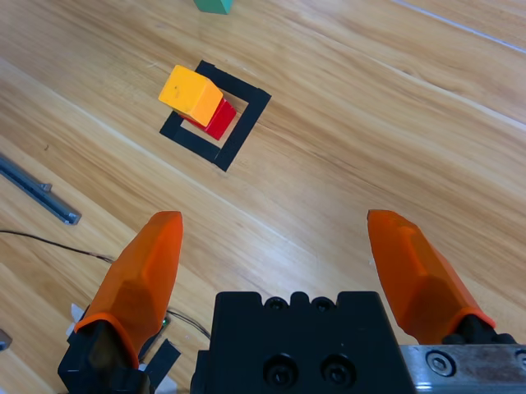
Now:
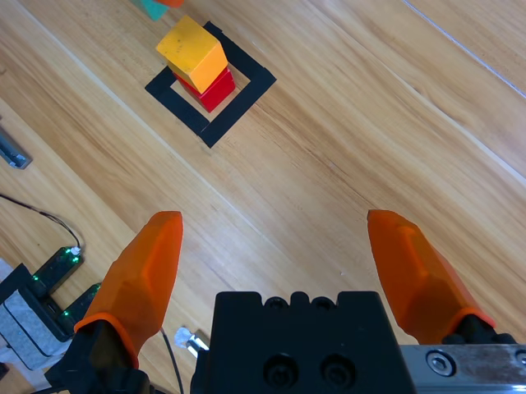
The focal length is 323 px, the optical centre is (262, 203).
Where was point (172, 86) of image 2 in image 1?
[182, 125]
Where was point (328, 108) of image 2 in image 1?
[324, 110]
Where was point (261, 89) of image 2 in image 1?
[260, 108]
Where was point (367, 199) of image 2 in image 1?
[380, 186]
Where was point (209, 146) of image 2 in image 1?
[224, 170]
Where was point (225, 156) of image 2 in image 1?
[240, 176]
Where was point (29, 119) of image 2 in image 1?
[73, 181]
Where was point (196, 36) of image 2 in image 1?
[188, 80]
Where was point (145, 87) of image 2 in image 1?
[160, 131]
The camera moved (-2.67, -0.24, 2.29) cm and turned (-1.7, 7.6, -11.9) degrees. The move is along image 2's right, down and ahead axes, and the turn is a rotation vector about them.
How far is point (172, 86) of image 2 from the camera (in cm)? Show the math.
Same point in image 1: (182, 125)
Lens distortion: small
With the camera's turn undone = (182, 125) rotated by (1.7, -7.6, 11.9) degrees = (154, 91)
Disparity in x = 154 − 172 = -18 px
Pixels from centre = 154 − 262 = -108 px
Depth = (focal length × move right − pixels from centre × move ahead) / disparity = (323 × (-2.67) − (-108) × 2.29) / (-18) = (-862.41 − (-247.32)) / (-18) = -615.09 / (-18) = 34.2 cm
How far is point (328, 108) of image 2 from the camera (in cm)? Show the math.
Same point in image 1: (324, 110)
Lens distortion: small
With the camera's turn undone = (324, 110) rotated by (1.7, -7.6, 11.9) degrees = (300, 112)
Disparity in x = 300 − 328 = -28 px
Pixels from centre = 300 − 262 = 38 px
Depth = (focal length × move right − pixels from centre × move ahead) / disparity = (323 × (-2.67) − 38 × 2.29) / (-28) = (-862.41 − 87.02) / (-28) = -949.43 / (-28) = 33.9 cm
